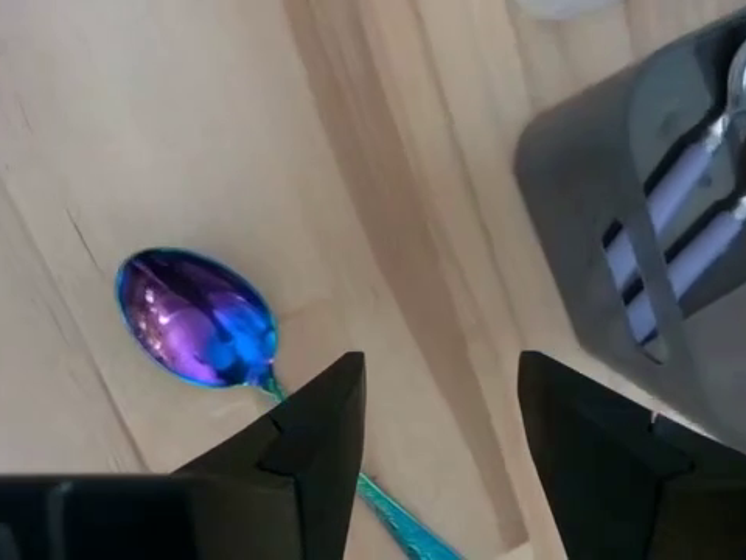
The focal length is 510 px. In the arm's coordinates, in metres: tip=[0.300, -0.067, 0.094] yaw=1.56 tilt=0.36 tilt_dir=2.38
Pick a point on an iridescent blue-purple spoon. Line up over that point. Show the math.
Iridescent blue-purple spoon: at (196, 318)
Spot straight below the gripper: (366, 305)
Gap right in the picture ≈ -0.062 m
Gap up in the picture ≈ 0.002 m
Picture right, in the arm's axes = (cos(yaw), sin(yaw)) = (cos(1.56), sin(1.56)) = (0.011, 1.000)
Picture up, in the arm's axes = (-sin(yaw), cos(yaw)) = (-1.000, 0.011)
Move = gap right × picture right + gap up × picture up = -0.062 × (0.011, 1.000) + 0.002 × (-1.000, 0.011) = (-0.003, -0.062) m
Target = tip + move = (0.300, -0.067) + (-0.003, -0.062) = (0.297, -0.129) m
Distance to move = √((-0.003)² + (-0.062)²) = 0.062 m
Lined up to begin with (within 0.02 m)? 0.062 ≥ 0.02, so no
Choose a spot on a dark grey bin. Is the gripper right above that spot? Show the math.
Dark grey bin: at (717, 185)
Spot straight below the gripper: (366, 305)
Gap right in the picture ≈ 0.170 m
Gap up in the picture ≈ 0.053 m
Picture right, in the arm's axes = (cos(yaw), sin(yaw)) = (cos(1.56), sin(1.56)) = (0.011, 1.000)
Picture up, in the arm's axes = (-sin(yaw), cos(yaw)) = (-1.000, 0.011)
Move = gap right × picture right + gap up × picture up = 0.170 × (0.011, 1.000) + 0.053 × (-1.000, 0.011) = (-0.051, 0.171) m
Target = tip + move = (0.300, -0.067) + (-0.051, 0.171) = (0.249, 0.104) m
Distance to move = √((-0.051)² + 0.171²) = 0.178 m
Lined up (within 0.02 m)? 0.178 ≥ 0.02, so no
